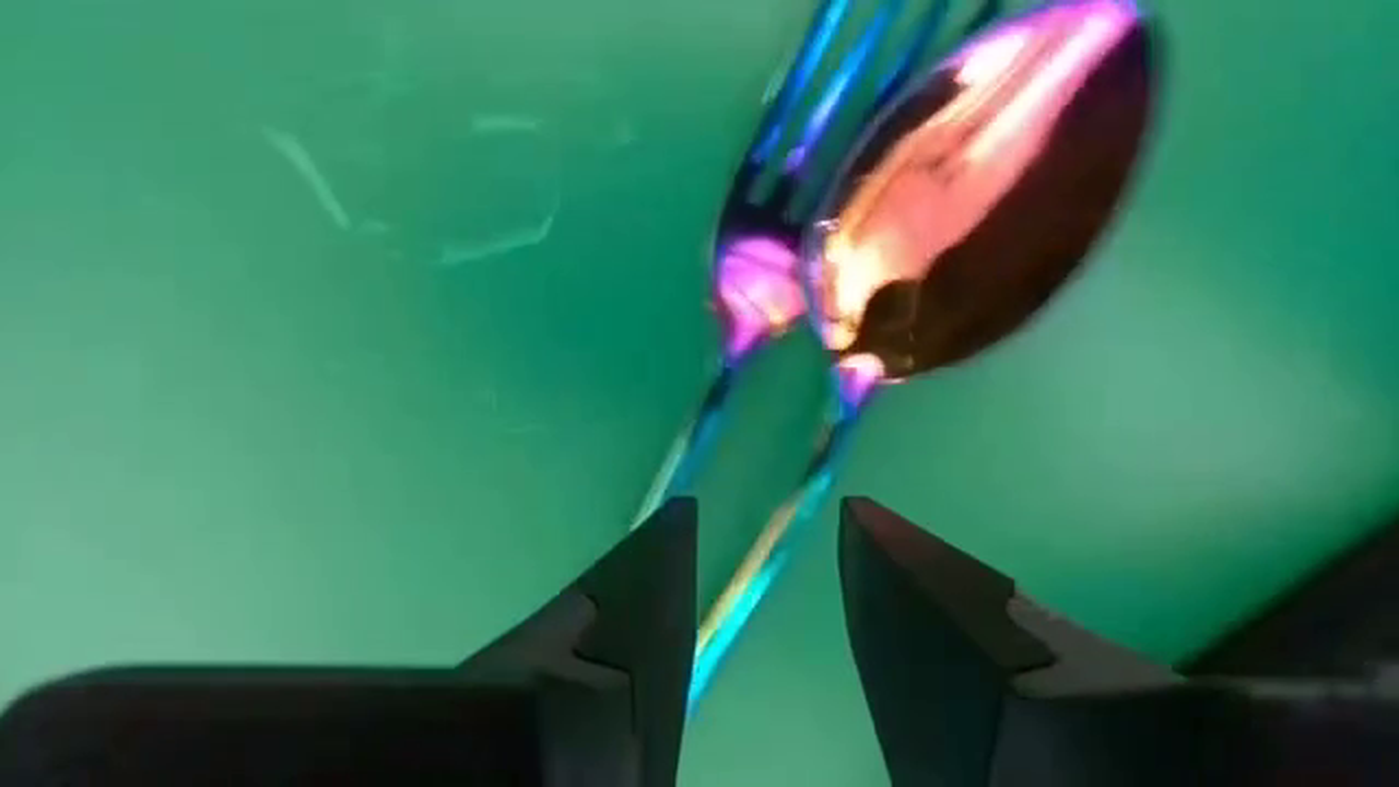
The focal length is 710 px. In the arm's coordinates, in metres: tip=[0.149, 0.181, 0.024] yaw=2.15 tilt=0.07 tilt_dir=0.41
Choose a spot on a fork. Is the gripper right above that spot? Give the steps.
Fork: at (759, 278)
Spot straight below the gripper: (760, 436)
Gap right in the image ≈ -0.001 m
Gap up in the image ≈ 0.029 m
Image right, in the arm's axes = (cos(yaw), sin(yaw)) = (cos(2.15), sin(2.15)) = (-0.547, 0.837)
Image up, in the arm's axes = (-sin(yaw), cos(yaw)) = (-0.837, -0.547)
Move = gap right × image right + gap up × image up = -0.001 × (-0.547, 0.837) + 0.029 × (-0.837, -0.547) = (-0.024, -0.017) m
Target = tip + move = (0.149, 0.181) + (-0.024, -0.017) = (0.125, 0.164) m
Length of the move = √((-0.024)² + (-0.017)²) = 0.029 m
Lined up (within 0.02 m)? 0.029 ≥ 0.02, so no
